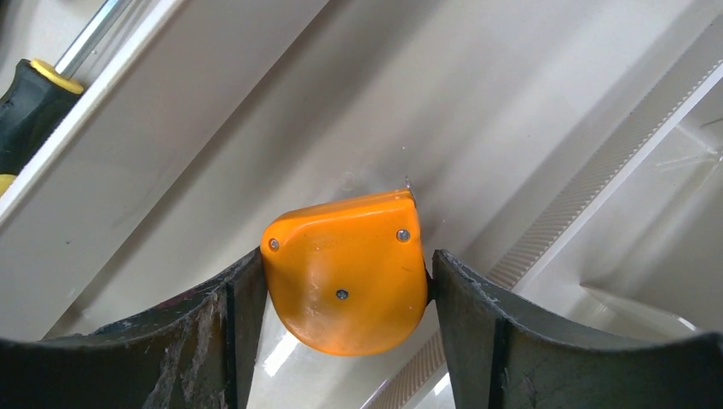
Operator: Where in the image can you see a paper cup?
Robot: I don't see any paper cup in this image.
